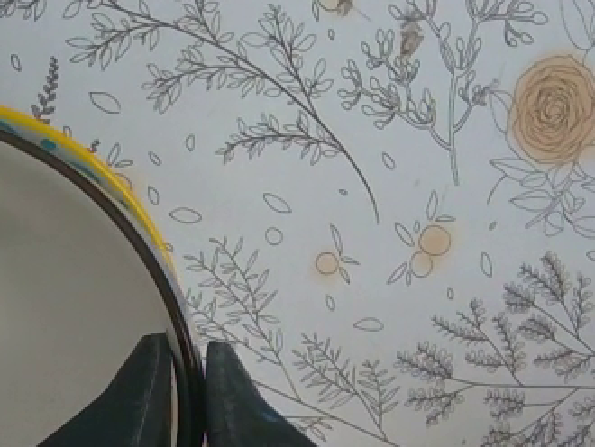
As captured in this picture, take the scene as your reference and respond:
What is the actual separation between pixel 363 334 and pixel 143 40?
0.129m

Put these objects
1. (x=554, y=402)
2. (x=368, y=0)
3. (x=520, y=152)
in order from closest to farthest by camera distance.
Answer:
(x=368, y=0) < (x=520, y=152) < (x=554, y=402)

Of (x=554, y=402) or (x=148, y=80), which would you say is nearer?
(x=148, y=80)

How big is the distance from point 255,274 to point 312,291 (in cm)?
2.3

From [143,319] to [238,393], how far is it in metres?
0.038

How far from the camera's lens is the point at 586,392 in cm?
30.2

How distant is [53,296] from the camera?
14.7cm

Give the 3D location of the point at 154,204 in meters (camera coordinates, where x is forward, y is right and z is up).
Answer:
(0.231, -0.047, 0.006)

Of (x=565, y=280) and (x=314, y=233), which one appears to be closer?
(x=314, y=233)

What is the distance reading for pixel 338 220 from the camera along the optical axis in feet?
0.834

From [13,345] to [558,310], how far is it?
0.711 feet

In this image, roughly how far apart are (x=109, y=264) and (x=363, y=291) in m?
0.139

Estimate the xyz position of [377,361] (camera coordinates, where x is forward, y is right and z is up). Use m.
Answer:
(0.267, 0.029, -0.051)

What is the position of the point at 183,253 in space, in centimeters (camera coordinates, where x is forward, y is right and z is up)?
(23.7, -3.9, -1.0)

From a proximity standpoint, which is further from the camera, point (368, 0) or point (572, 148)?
point (572, 148)

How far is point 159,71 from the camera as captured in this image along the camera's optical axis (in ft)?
0.741

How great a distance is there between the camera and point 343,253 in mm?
257

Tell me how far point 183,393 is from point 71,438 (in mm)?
38

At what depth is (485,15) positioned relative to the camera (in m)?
0.263

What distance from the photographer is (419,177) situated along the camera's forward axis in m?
0.263

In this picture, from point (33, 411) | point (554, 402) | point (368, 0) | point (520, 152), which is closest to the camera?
point (33, 411)

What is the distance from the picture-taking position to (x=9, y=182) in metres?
0.133

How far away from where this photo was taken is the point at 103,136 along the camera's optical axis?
22.2cm
